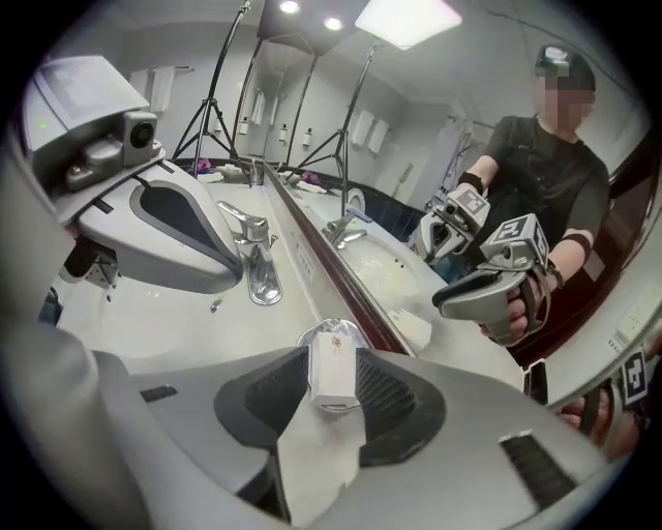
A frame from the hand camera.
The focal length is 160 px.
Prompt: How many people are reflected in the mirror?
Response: One person is reflected in the mirror.

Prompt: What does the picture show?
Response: A fisheye view of a bathroom sink and mirror, with hand-held grippers in use and a person reflected in the mirror.

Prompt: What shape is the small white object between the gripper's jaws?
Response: Rectangular, like a small box

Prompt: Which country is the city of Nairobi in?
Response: Kenya

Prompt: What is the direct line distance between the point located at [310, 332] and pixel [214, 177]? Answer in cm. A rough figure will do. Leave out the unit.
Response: 113

